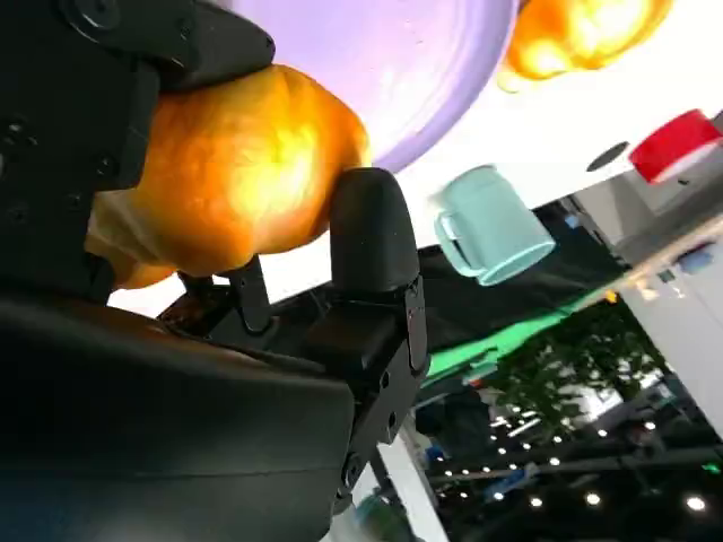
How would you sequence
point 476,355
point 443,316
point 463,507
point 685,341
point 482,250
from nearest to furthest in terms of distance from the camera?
point 482,250, point 443,316, point 476,355, point 685,341, point 463,507

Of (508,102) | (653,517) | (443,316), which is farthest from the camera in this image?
(653,517)

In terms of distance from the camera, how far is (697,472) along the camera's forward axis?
350.2cm

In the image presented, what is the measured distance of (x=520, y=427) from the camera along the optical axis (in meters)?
4.189

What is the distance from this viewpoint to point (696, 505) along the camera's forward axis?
3353 mm

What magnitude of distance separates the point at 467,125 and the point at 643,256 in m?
1.942

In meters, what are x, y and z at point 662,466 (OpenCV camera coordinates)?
(2.513, 1.605, 3.660)

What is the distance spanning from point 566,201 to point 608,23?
2.968 ft

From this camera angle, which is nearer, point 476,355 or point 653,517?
point 476,355

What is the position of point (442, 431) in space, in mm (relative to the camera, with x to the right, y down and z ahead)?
(611, 1193, 3361)

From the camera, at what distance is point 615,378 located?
3.945 m

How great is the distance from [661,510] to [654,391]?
3.128ft

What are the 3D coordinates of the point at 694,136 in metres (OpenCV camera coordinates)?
(0.392, -0.165, 0.516)

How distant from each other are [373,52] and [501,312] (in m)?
0.792

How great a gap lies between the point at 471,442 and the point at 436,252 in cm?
274.8

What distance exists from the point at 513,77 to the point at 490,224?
0.154 m

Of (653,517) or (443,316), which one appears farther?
(653,517)

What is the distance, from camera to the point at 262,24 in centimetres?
18.6

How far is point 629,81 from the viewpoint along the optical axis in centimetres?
39.0

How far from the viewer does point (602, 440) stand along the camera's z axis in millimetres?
4045

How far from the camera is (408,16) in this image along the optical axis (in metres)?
0.215

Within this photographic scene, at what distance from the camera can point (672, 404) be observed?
379.8 cm

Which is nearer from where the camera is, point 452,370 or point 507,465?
point 452,370
